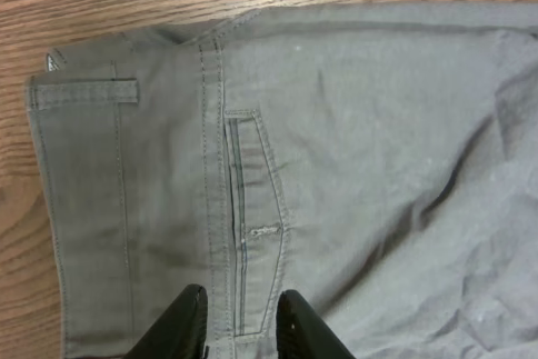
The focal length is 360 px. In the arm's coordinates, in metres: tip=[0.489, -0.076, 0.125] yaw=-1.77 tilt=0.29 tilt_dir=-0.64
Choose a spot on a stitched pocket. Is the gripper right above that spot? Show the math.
Stitched pocket: at (257, 225)
Spot straight below the gripper: (219, 197)
Error right in the picture ≈ 0.022 m
Error up in the picture ≈ -0.017 m
Picture right, in the arm's axes = (cos(yaw), sin(yaw)) = (cos(-1.77), sin(-1.77)) = (-0.198, -0.980)
Picture up, in the arm's axes = (-sin(yaw), cos(yaw)) = (0.980, -0.198)
Move = error right × picture right + error up × picture up = 0.022 × (-0.198, -0.980) + (-0.017) × (0.980, -0.198) = (-0.021, -0.018) m
New position = tip + move = (0.489, -0.076) + (-0.021, -0.018) = (0.468, -0.094) m
Distance to move = √((-0.021)² + (-0.018)²) = 0.028 m
Lined up (within 0.02 m)? 0.028 ≥ 0.02, so no
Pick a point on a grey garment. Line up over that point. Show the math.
Grey garment: at (338, 152)
Spot straight below the gripper: (219, 197)
Error right in the picture ≈ 0.069 m
Error up in the picture ≈ 0.024 m
Picture right, in the arm's axes = (cos(yaw), sin(yaw)) = (cos(-1.77), sin(-1.77)) = (-0.198, -0.980)
Picture up, in the arm's axes = (-sin(yaw), cos(yaw)) = (0.980, -0.198)
Move = error right × picture right + error up × picture up = 0.069 × (-0.198, -0.980) + 0.024 × (0.980, -0.198) = (0.010, -0.072) m
New position = tip + move = (0.489, -0.076) + (0.010, -0.072) = (0.499, -0.148) m
Distance to move = √(0.010² + (-0.072)²) = 0.073 m
Lined up before moving (within 0.02 m)? 0.073 ≥ 0.02, so no
